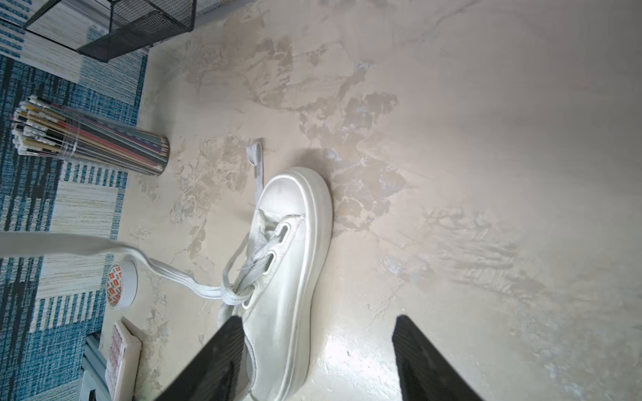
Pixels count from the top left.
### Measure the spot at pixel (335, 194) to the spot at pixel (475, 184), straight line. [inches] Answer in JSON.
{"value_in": 5.5}

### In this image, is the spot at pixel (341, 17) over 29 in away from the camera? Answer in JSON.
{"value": false}

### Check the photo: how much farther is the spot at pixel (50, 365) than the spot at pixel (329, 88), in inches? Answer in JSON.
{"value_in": 10.2}

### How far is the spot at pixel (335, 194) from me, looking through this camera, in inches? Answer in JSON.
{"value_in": 11.0}

